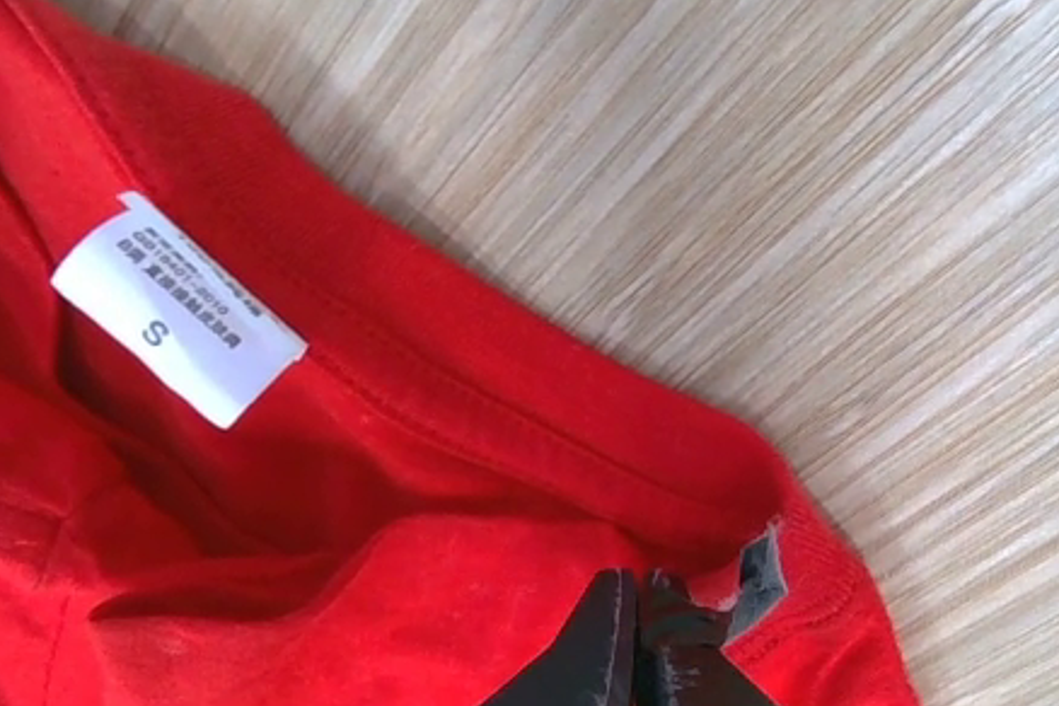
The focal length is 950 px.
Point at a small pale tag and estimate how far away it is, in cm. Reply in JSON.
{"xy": [139, 276], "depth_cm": 10.6}
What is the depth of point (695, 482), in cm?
15.0
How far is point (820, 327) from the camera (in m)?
0.14
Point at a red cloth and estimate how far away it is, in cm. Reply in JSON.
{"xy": [102, 559], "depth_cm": 14.4}
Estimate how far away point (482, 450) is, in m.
0.15
